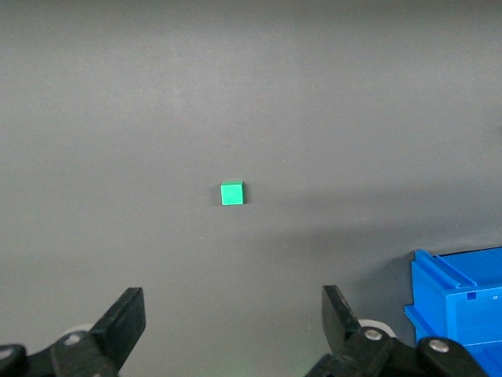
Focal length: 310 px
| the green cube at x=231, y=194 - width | 38 mm |
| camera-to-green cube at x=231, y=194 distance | 532 mm |
